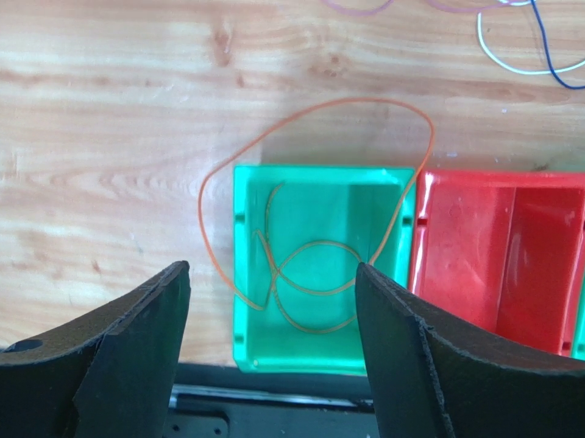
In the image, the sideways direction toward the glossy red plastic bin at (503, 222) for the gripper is right.
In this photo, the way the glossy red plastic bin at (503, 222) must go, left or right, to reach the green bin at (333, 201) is left.
